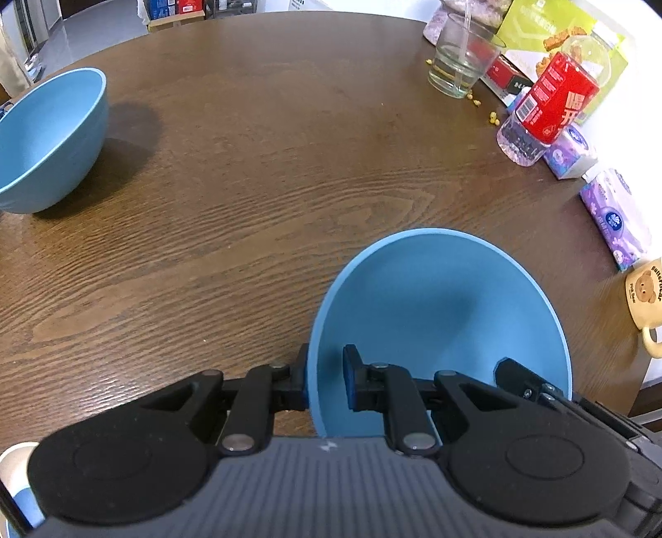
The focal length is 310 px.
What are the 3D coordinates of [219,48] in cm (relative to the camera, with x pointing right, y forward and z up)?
(-15.0, 31.3, 30.8)

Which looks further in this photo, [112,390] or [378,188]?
[378,188]

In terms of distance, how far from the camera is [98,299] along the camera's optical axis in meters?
0.176

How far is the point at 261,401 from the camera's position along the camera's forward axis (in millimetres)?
76

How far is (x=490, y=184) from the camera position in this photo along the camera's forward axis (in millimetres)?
296

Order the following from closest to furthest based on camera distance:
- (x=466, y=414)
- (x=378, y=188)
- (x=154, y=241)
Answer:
(x=466, y=414) < (x=154, y=241) < (x=378, y=188)

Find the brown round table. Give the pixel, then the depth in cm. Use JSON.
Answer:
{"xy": [265, 174], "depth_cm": 24.1}

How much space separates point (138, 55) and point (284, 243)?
0.382 meters

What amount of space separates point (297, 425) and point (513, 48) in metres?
0.612

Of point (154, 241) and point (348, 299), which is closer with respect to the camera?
point (348, 299)

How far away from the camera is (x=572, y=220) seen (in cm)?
31.8

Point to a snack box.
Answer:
(542, 37)

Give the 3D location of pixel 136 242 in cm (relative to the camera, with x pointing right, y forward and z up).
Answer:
(-14.5, 19.7, 2.6)

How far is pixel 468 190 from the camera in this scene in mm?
283

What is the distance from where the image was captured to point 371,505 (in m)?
0.042

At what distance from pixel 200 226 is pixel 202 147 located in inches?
3.29

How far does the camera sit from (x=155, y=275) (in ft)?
0.630

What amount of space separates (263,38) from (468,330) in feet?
1.461

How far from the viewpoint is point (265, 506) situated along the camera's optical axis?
41 millimetres
